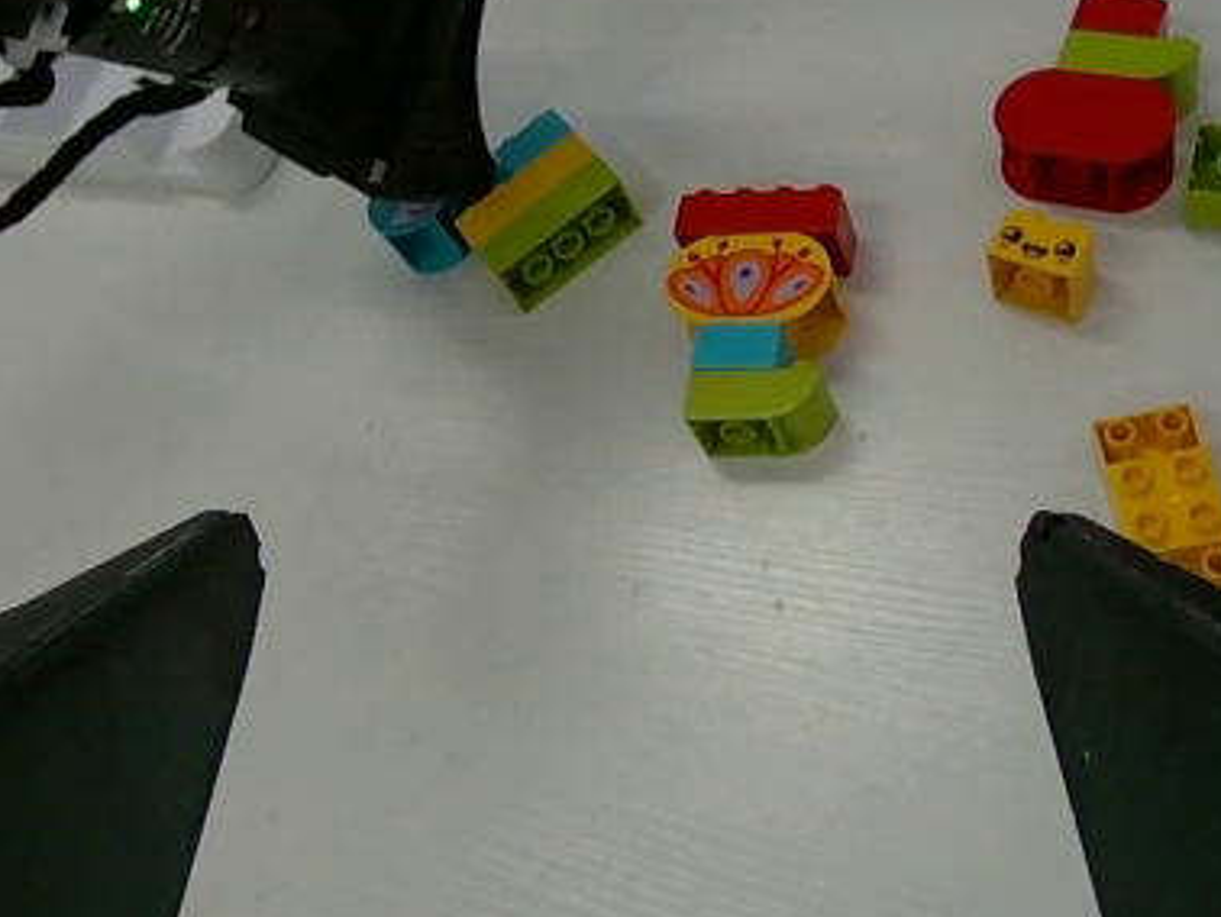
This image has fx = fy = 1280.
Q: If the small yellow face cube at [1041, 259] stays put, which way does the blue brick at [754, 347] go to reach it, right or left?
A: right
Q: Does the small yellow face cube at [1041, 259] measure less than 80 millimeters in width? Reply YES or NO.
A: YES
